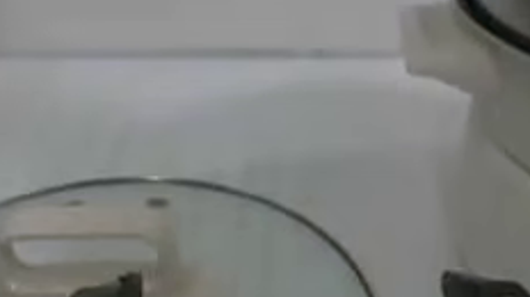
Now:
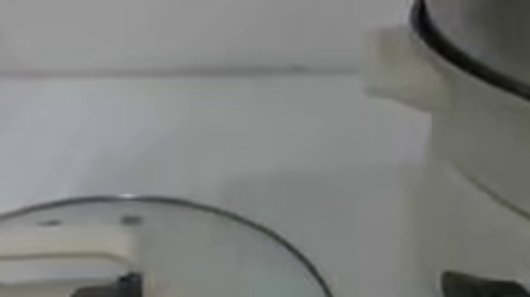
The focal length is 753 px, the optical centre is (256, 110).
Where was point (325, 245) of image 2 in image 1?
[356, 230]
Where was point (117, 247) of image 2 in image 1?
[144, 230]
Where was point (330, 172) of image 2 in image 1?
[358, 156]
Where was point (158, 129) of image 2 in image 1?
[181, 110]
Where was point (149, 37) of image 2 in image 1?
[170, 17]
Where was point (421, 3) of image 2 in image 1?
out of view
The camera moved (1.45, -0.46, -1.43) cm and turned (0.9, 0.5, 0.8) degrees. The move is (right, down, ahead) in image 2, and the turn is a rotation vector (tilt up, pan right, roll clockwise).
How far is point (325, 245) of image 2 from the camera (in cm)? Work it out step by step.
Match in image 1: (356, 230)
Lens distortion: small
Without the rotation = (356, 230) rotated by (-0.9, -0.5, -0.8) degrees = (351, 241)
Parallax in x = 351 - 325 = 26 px
Pixels from centre = 351 - 256 = 95 px
Depth = (focal length · move right - pixels from centre · move ahead) / parallax = (753 · 1.45 - 95 · (-1.43)) / 26 = (1091.85 - (-135.85)) / 26 = 1227.7 / 26 = 47.2 cm
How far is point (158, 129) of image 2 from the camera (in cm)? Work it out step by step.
Match in image 1: (181, 110)
Lens distortion: small
Without the rotation = (181, 110) rotated by (-0.9, -0.5, -0.8) degrees = (174, 123)
Parallax in x = 174 - 158 = 16 px
Pixels from centre = 174 - 256 = -82 px
Depth = (focal length · move right - pixels from centre · move ahead) / parallax = (753 · 1.45 - (-82) · (-1.43)) / 16 = (1091.85 - 117.26) / 16 = 974.59 / 16 = 60.9 cm
